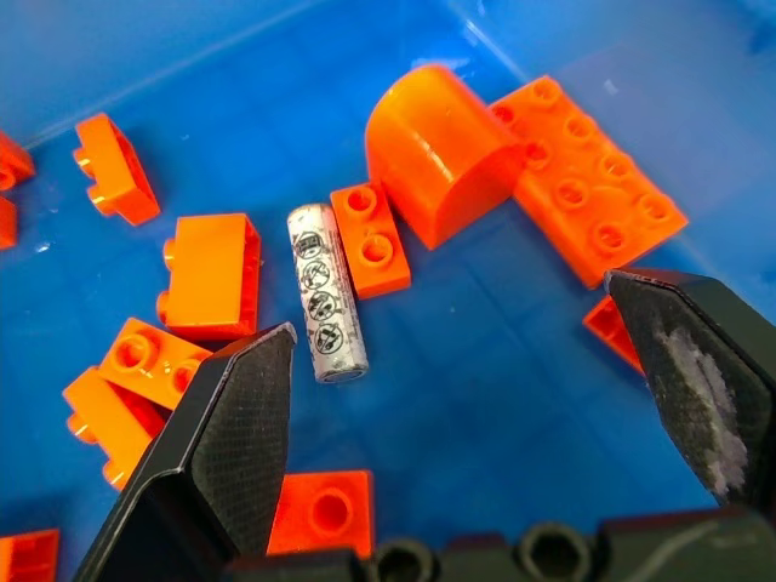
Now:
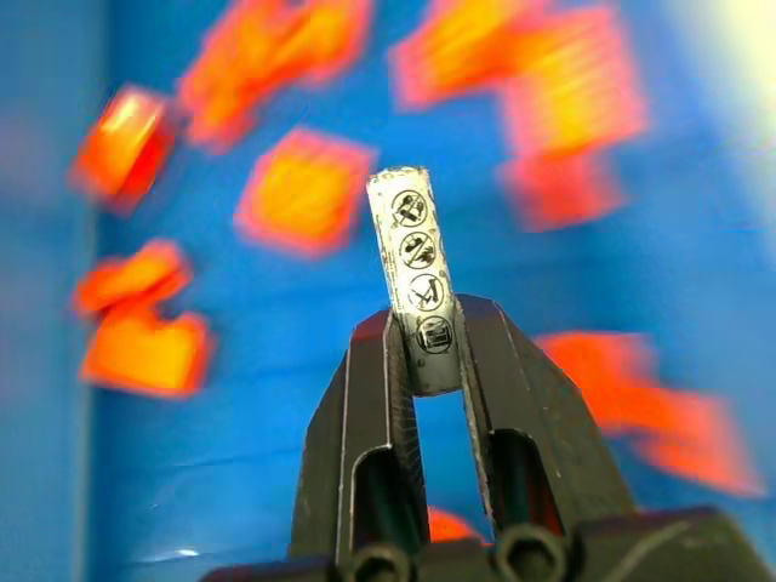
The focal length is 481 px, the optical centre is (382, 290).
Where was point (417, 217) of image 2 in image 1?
moved
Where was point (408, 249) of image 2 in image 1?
moved
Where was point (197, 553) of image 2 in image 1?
out of view
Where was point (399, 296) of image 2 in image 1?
moved
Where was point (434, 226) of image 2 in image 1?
moved
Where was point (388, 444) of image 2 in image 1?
on the gripper
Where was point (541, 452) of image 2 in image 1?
on the gripper
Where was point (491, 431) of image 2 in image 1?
on the gripper
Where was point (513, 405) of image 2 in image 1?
on the gripper
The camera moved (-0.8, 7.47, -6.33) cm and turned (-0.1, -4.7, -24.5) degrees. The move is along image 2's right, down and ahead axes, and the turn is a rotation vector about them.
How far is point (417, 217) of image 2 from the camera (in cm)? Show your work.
Match in image 1: it moved, so can't triangulate
Depth ≈ 9.8 cm
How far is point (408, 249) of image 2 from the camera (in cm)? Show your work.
Match in image 1: it moved, so can't triangulate
Depth ≈ 9.8 cm
